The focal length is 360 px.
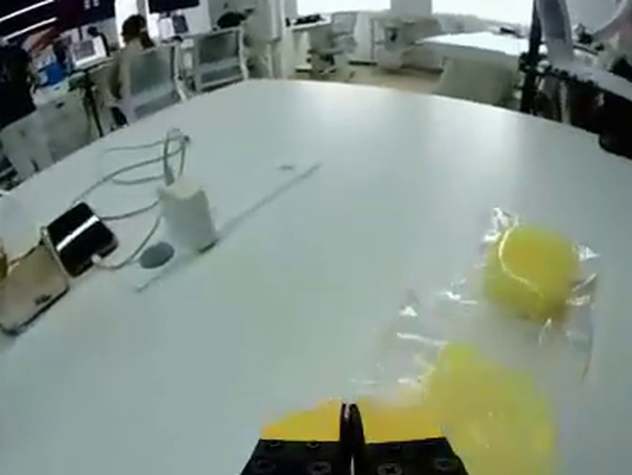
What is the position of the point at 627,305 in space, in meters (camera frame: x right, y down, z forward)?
(0.278, 0.063, 0.226)

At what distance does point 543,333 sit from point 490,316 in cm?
4.6

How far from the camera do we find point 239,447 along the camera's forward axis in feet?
0.616

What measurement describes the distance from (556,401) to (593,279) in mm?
147

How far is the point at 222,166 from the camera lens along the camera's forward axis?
511mm

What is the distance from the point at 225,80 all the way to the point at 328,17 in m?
2.608

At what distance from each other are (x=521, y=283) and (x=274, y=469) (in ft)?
0.733

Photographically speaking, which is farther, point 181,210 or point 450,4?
point 450,4

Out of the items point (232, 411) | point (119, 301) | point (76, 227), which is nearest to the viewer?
point (232, 411)

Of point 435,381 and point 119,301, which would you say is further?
point 119,301

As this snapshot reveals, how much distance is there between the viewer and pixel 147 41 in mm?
2052

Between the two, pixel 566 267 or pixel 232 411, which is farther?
pixel 566 267

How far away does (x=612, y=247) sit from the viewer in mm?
289

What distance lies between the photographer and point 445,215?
0.364 m

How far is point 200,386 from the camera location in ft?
0.737

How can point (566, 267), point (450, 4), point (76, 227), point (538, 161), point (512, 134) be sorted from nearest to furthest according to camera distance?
1. point (566, 267)
2. point (76, 227)
3. point (538, 161)
4. point (512, 134)
5. point (450, 4)

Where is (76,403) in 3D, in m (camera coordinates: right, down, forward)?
(-0.188, 0.126, 0.208)

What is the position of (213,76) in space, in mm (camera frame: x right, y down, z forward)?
(-916, -1385, 2810)

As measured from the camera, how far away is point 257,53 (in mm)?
3191

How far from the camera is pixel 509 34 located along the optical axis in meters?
3.011

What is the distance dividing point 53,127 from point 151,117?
2077 mm

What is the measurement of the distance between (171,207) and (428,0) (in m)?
4.880

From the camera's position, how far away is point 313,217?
38.0 centimetres
